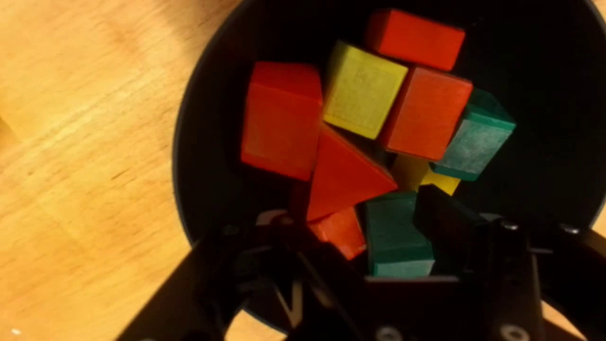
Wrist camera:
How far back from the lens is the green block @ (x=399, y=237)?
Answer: 6.5 in
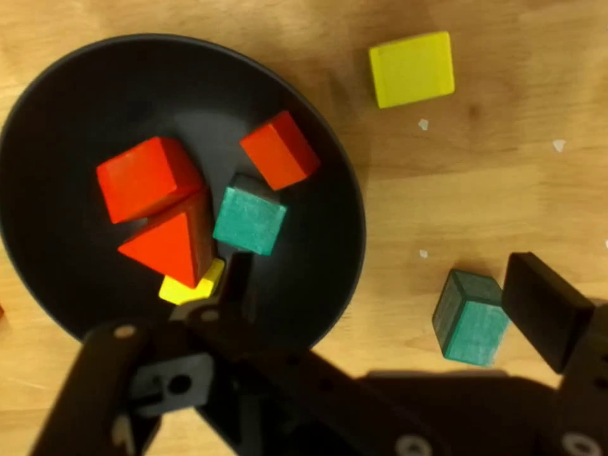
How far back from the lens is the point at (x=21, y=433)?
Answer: 14.4 in
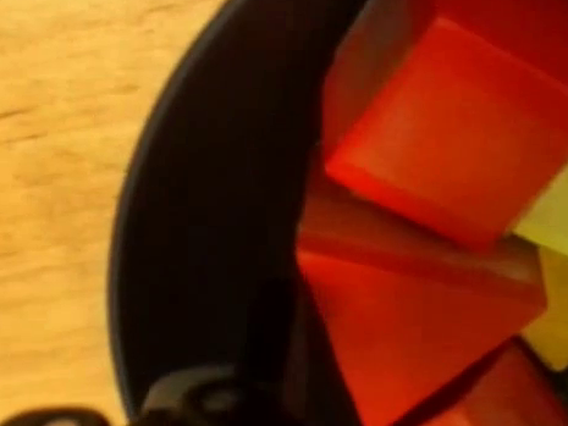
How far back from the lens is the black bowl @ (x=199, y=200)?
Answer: 6.4 in
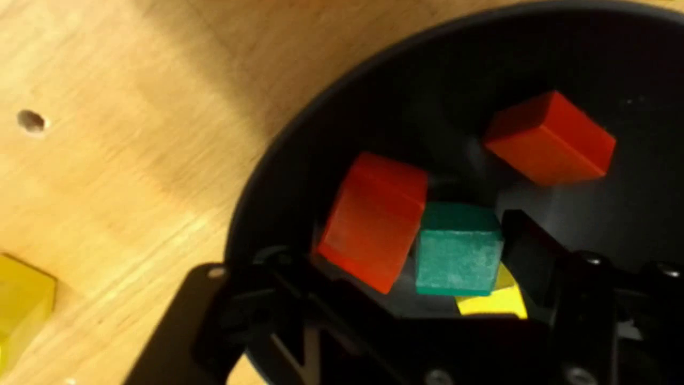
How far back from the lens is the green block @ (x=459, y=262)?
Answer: 6.1 in
